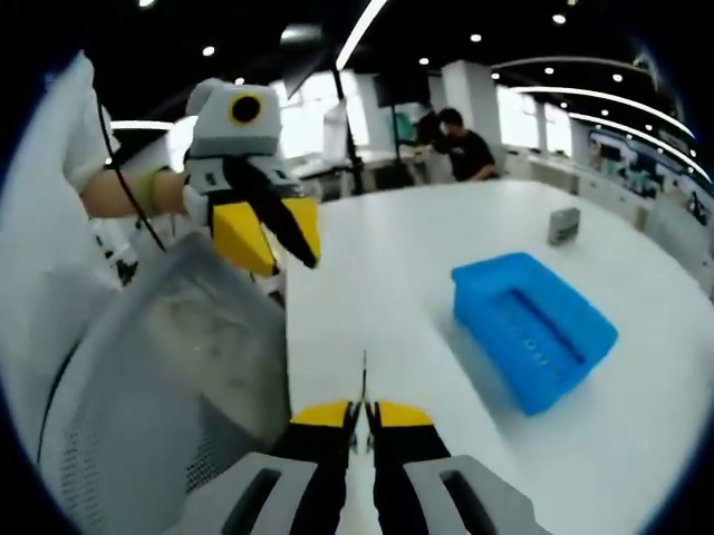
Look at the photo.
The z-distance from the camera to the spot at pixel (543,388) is twelve centimetres.
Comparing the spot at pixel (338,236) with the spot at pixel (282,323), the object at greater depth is the spot at pixel (338,236).
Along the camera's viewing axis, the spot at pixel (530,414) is fourteen centimetres out.
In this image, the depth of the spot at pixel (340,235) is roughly forty-nine centimetres.
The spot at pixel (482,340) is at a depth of twenty-one centimetres.
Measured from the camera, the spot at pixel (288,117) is three hundred nine centimetres away.
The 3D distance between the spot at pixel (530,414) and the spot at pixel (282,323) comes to twenty-nine centimetres.
